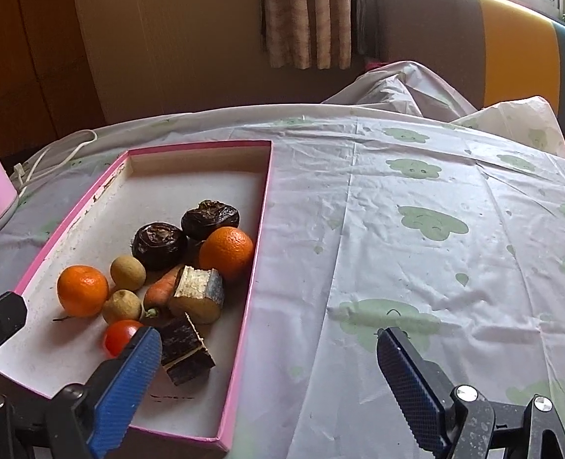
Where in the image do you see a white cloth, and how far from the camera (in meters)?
(444, 271), 0.211 meters

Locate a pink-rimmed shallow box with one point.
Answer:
[256, 241]

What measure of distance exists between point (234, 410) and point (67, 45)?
1789 millimetres

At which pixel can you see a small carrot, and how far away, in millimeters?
[163, 285], 187 millimeters

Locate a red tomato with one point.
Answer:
[122, 336]

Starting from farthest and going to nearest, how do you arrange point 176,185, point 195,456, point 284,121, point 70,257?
point 284,121 → point 176,185 → point 70,257 → point 195,456

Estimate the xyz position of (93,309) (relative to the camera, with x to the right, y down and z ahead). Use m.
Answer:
(-0.131, 0.054, 0.176)

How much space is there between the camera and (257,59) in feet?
3.770

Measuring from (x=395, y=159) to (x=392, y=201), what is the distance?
0.089 m

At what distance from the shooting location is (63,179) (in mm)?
375

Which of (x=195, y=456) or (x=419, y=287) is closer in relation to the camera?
(x=195, y=456)

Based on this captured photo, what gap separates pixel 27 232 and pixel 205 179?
0.809 ft

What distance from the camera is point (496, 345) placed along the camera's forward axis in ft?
0.506

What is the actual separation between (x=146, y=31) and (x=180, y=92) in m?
0.379

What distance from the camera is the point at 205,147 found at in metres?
0.335

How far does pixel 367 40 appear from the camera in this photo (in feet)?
3.159

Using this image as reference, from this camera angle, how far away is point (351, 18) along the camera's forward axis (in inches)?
35.86

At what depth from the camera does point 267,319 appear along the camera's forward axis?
188 millimetres

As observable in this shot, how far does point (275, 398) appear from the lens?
0.146m

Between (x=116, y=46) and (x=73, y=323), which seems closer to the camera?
(x=73, y=323)

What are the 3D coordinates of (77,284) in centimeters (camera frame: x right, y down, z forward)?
(-13.8, 3.6, 16.8)
